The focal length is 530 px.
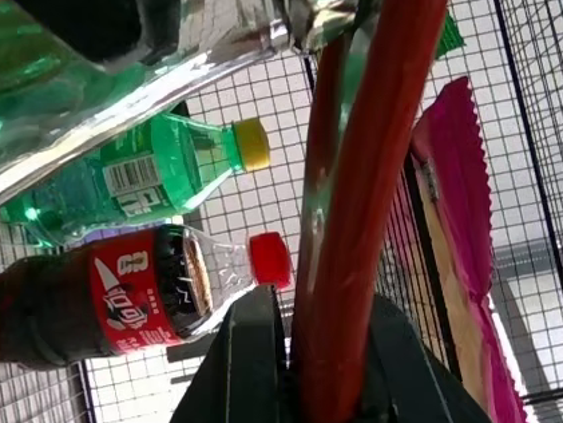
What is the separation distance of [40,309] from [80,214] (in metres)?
0.064

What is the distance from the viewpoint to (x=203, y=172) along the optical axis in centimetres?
29.3

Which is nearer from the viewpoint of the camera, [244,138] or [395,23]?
[395,23]

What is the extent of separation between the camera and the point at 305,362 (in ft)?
0.212

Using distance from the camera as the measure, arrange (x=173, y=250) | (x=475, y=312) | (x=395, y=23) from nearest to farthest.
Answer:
1. (x=395, y=23)
2. (x=475, y=312)
3. (x=173, y=250)

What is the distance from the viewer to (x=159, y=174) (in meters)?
0.280

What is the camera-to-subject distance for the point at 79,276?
0.775 feet

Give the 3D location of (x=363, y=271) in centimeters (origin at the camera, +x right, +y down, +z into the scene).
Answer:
(0.9, 0.7, 6.1)

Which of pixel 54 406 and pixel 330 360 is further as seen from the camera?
pixel 54 406

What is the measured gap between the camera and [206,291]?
247mm

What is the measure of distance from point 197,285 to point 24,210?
0.114 meters

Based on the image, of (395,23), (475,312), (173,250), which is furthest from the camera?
(173,250)

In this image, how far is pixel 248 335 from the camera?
0.074m

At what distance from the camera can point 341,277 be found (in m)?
0.061

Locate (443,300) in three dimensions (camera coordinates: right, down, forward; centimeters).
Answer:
(5.2, 2.9, 17.0)

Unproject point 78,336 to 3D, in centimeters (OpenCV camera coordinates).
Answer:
(-9.5, 5.9, 23.7)

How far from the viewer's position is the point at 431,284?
17.5 centimetres

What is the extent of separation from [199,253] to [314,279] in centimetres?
19.3

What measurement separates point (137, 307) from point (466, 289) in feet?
0.466

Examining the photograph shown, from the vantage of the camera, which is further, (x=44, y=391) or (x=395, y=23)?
(x=44, y=391)

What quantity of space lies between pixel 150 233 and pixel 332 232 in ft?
0.649

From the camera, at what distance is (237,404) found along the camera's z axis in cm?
6.3

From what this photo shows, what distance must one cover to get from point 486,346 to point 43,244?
24.1 centimetres
